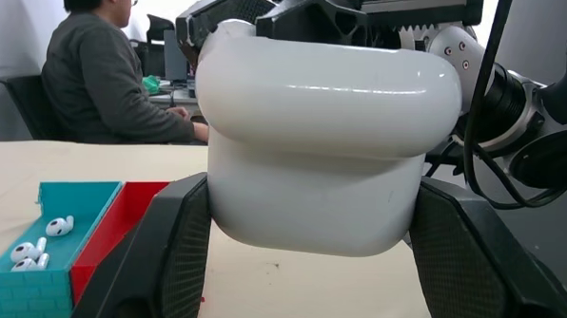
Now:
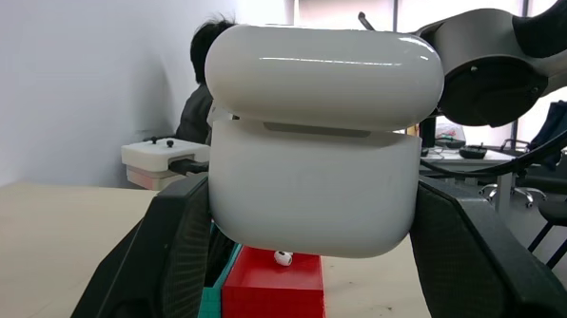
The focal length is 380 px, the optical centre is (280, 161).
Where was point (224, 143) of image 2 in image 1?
moved
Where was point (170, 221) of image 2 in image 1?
on the gripper
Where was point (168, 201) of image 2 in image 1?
on the gripper
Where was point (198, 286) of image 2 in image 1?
on the gripper
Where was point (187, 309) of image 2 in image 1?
on the gripper
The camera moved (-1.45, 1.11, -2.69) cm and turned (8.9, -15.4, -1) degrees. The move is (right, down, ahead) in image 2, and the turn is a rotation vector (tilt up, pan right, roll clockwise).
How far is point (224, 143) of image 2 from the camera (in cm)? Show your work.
Same point in image 1: it moved, so can't triangulate
Depth by eye ≈ 8.9 cm
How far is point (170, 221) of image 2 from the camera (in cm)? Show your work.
Same point in image 1: it moves with the camera, so can't triangulate
Depth by eye ≈ 7.2 cm
